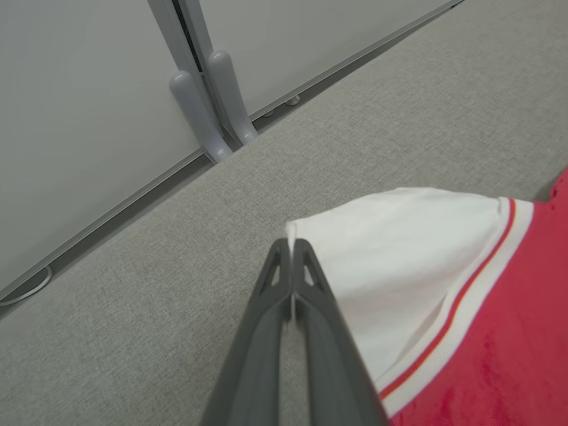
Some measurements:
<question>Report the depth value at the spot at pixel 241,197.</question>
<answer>It's about 21.5 cm away.</answer>
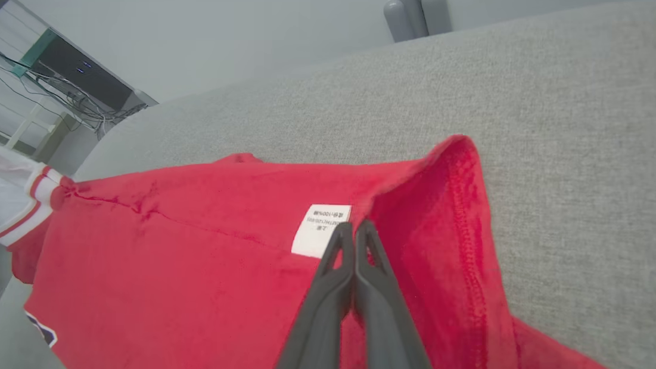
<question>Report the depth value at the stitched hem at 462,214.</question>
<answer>It's about 13.4 cm away.</answer>
